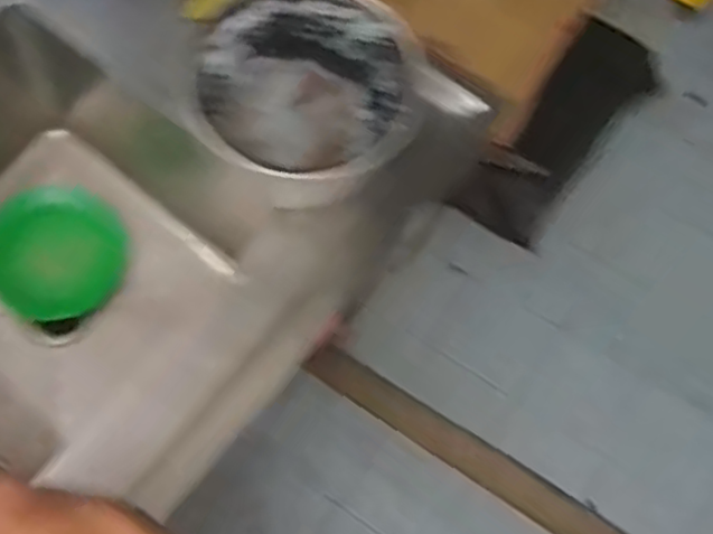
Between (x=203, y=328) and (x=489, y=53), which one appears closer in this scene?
(x=203, y=328)

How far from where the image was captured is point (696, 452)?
1.784 m

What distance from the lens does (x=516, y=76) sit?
1539mm

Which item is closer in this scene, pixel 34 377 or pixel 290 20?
pixel 290 20

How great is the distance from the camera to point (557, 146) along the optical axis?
163.1cm

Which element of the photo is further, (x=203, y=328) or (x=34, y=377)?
(x=34, y=377)

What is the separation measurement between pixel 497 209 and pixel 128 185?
27.80 inches

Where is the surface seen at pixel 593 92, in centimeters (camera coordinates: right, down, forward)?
(44.3, -34.1, 161.7)

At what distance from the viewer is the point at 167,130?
1.145 metres

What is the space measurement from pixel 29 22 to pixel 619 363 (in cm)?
140.5

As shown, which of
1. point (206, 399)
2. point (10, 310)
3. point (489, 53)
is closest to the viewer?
point (206, 399)

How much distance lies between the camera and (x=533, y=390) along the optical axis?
1808mm

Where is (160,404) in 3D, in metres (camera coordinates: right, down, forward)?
(-0.201, 0.141, 0.744)

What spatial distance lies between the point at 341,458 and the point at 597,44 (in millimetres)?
941

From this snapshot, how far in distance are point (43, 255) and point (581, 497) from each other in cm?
127.1

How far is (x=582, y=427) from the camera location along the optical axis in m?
1.780

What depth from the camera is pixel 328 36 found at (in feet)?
2.822

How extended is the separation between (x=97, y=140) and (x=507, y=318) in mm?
1097

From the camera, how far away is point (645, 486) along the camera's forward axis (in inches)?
69.65

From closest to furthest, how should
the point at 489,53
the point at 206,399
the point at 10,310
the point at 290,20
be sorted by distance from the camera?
the point at 206,399 → the point at 290,20 → the point at 10,310 → the point at 489,53

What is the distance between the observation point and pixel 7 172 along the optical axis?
1.093 meters

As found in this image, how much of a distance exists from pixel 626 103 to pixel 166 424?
1216 mm

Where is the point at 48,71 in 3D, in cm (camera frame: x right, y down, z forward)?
(-44.0, -28.2, 101.8)
